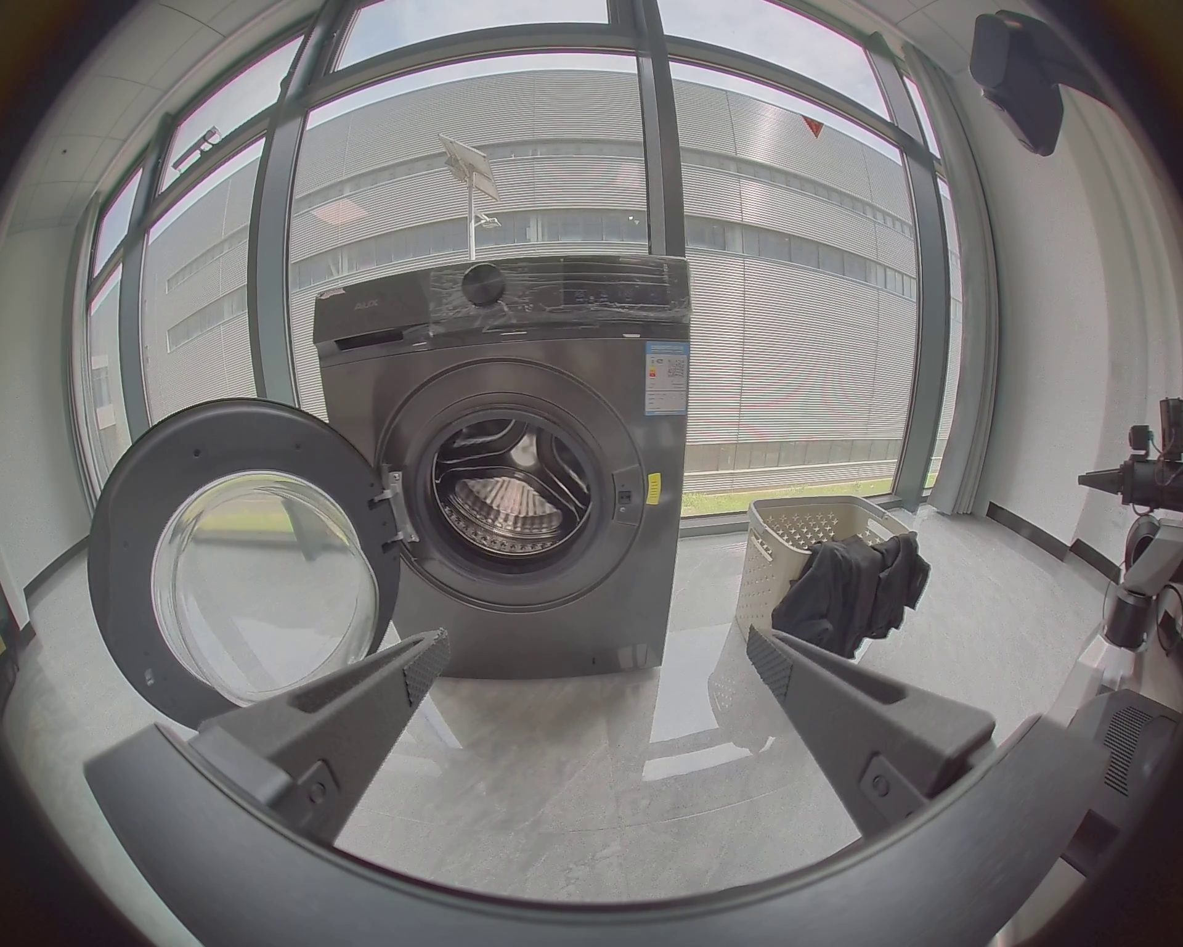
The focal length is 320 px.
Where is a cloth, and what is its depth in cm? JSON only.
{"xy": [852, 593], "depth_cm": 49.5}
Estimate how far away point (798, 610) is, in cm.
50.6
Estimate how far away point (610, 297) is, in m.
0.406
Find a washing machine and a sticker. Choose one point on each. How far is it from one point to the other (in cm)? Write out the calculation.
Washing machine: pixel (515, 396), depth ~ 45.0 cm
Sticker: pixel (667, 360), depth ~ 45.2 cm
Offset across the image ~ 23.0 cm
Depth offset = 45.2 - 45.0 = 0.2 cm
Total distance = sqrt(offset across the image**2 + depth offset**2) = sqrt(23.0**2 + 0.2**2) = 23.0 cm
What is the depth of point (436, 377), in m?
0.427
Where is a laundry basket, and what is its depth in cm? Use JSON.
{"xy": [790, 524], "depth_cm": 77.2}
